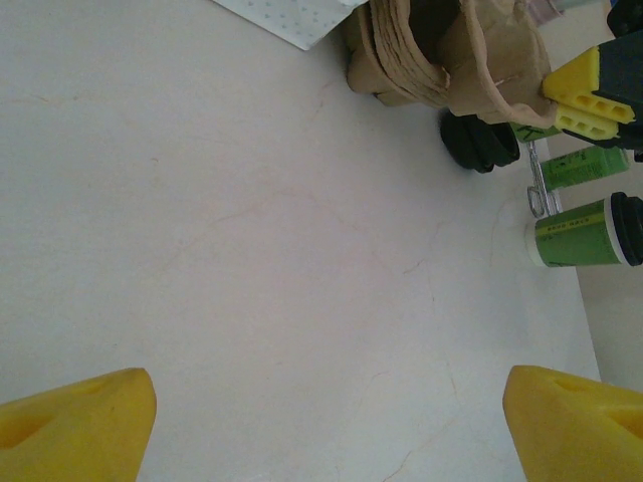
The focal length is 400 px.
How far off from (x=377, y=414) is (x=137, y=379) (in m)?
0.218

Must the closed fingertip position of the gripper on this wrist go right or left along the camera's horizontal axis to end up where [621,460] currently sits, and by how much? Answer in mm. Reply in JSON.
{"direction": "right", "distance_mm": 43}

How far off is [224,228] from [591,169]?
0.575 m

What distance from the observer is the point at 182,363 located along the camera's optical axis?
19.1 cm

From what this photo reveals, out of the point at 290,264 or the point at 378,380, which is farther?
the point at 378,380

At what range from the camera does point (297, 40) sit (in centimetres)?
28.5

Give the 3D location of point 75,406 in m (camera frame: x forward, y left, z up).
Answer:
(0.073, 0.046, -0.031)

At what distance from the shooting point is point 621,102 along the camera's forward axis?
0.266m

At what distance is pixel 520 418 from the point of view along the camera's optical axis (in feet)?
0.287

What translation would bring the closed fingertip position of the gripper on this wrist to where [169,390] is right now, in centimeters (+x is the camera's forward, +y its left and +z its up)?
(9.0, 7.3, -3.5)

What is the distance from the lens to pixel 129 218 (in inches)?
7.39

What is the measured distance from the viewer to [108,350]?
0.559 ft

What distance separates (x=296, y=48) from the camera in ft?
0.967

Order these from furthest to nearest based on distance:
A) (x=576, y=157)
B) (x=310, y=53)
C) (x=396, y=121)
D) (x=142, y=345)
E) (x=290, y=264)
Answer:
(x=576, y=157) → (x=396, y=121) → (x=310, y=53) → (x=290, y=264) → (x=142, y=345)

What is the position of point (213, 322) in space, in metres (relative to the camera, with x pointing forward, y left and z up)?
(0.205, 0.057, -0.043)

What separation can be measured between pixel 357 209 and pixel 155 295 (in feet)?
0.538

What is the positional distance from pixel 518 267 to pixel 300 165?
1.140 feet

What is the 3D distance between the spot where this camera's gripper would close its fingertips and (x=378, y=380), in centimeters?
20.0

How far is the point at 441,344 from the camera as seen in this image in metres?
0.340

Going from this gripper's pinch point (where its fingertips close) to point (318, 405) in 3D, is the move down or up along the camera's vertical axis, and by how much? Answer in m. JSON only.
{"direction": "down", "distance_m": 0.065}

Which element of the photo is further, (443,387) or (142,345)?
(443,387)

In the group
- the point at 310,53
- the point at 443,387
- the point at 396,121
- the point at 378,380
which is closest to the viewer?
the point at 378,380

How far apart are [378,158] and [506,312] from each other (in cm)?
24.1

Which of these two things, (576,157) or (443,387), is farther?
(576,157)

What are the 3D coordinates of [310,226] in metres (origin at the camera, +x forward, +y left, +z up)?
(0.266, 0.007, 0.009)

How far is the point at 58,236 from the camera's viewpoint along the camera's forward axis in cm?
16.7

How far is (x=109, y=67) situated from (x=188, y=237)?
0.093m
